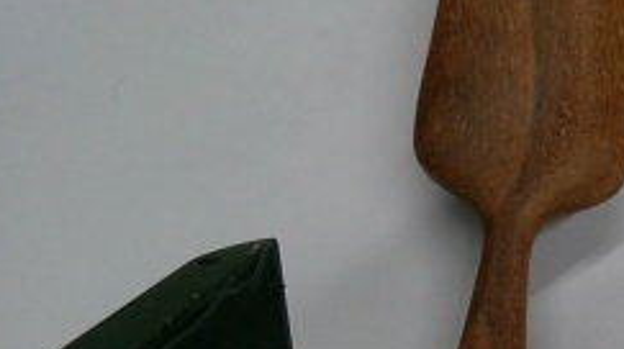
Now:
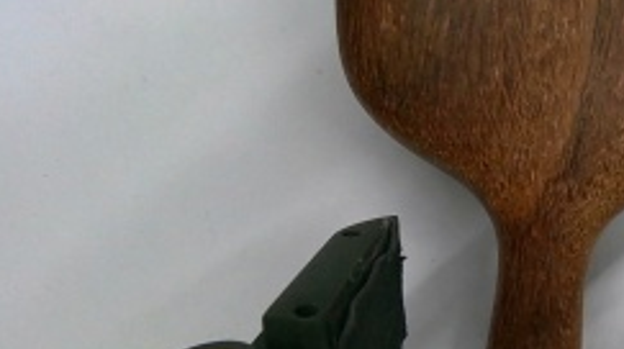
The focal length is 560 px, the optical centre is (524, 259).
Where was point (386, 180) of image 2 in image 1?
[426, 223]
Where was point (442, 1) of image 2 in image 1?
[463, 116]
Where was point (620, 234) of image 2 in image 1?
[560, 260]
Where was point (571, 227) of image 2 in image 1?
[519, 219]
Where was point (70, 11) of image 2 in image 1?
[279, 137]
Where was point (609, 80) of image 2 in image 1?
[538, 149]
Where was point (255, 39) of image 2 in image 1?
[367, 152]
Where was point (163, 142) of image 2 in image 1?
[309, 197]
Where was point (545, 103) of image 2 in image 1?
[508, 159]
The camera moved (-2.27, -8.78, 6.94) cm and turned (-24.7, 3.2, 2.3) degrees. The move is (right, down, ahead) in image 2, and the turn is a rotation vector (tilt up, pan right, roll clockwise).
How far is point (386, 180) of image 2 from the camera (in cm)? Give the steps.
Match in image 1: (426, 223)
Lens distortion: small
Without the rotation = (426, 223) rotated by (24.7, -3.2, -2.3) degrees = (371, -40)
Parallax in y = -40 - 180 = -220 px
Pixels from centre = -40 - 259 = -299 px
Depth = (focal length * move down - pixels from centre * move ahead) / parallax = (560 * (-8.78) - (-299) * 6.94) / (-220) = (-4916.8 - (-2075.06)) / (-220) = -2841.74 / (-220) = 12.9 cm
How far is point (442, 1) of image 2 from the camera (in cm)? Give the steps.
Match in image 1: (463, 116)
Lens distortion: small
Without the rotation = (463, 116) rotated by (24.7, -3.2, -2.3) degrees = (399, -194)
Parallax in y = -194 - 1 = -195 px
Pixels from centre = -194 - 259 = -453 px
Depth = (focal length * move down - pixels from centre * move ahead) / parallax = (560 * (-8.78) - (-453) * 6.94) / (-195) = (-4916.8 - (-3143.82)) / (-195) = -1772.98 / (-195) = 9.1 cm
